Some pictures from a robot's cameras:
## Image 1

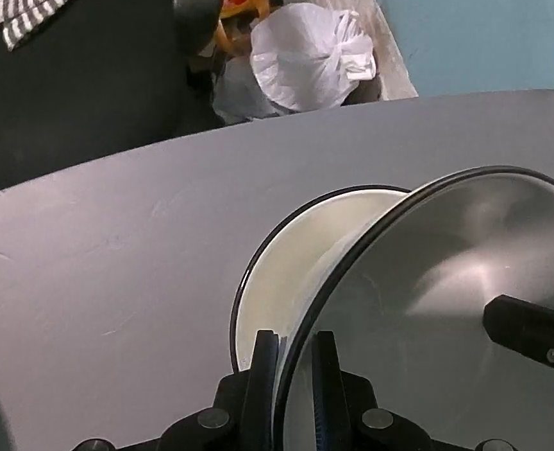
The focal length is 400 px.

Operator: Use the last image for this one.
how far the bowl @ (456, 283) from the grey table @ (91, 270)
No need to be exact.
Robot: roughly 17 centimetres
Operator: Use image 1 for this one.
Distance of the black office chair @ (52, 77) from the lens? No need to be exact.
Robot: About 41 centimetres.
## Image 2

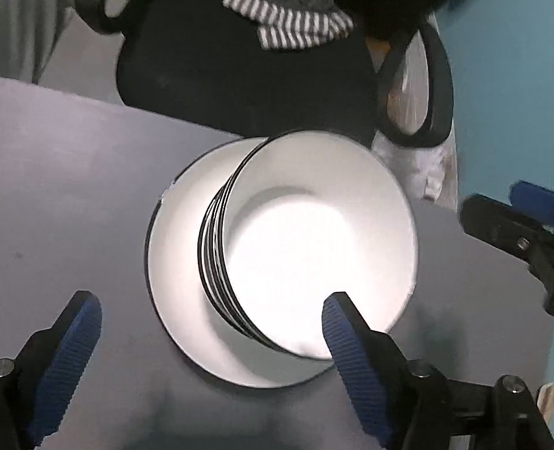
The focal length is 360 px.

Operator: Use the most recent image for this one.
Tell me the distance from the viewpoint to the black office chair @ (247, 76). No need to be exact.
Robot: Somewhere near 56 centimetres.
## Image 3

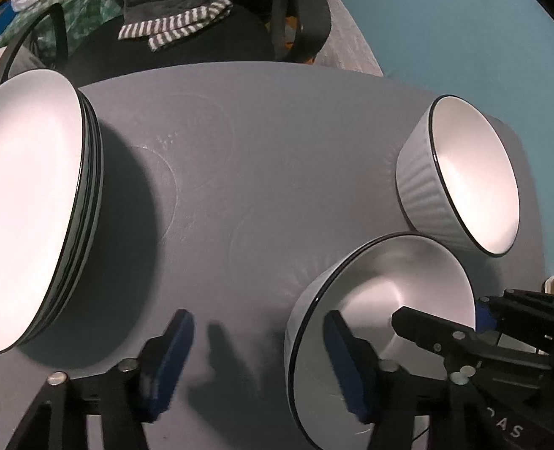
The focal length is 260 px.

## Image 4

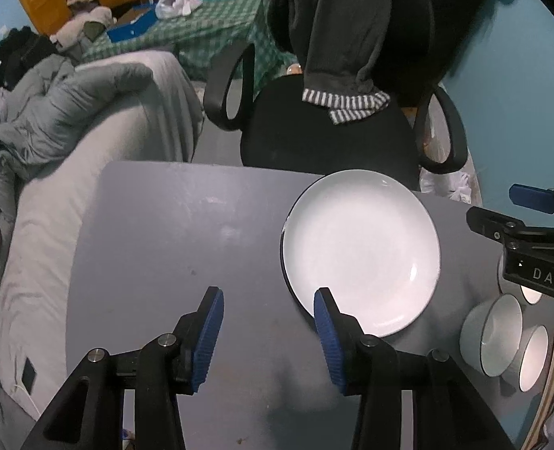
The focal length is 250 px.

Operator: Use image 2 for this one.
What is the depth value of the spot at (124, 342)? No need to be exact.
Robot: Around 23 centimetres.
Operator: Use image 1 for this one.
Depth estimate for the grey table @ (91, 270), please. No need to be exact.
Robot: Around 18 centimetres.
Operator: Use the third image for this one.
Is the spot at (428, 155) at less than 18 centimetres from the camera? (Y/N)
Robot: Y
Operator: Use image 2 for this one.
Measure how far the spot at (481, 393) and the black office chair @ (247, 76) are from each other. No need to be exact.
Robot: It's about 57 centimetres.
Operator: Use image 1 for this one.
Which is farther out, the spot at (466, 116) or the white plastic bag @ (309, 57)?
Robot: That's the white plastic bag @ (309, 57).
